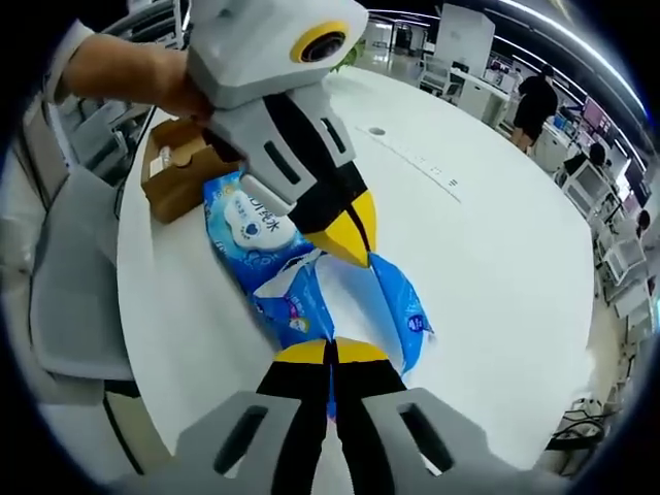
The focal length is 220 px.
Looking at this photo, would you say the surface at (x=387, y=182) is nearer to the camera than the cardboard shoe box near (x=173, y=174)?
No
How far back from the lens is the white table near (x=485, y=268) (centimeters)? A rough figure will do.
25 centimeters
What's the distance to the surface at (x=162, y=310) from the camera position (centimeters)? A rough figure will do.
21 centimeters
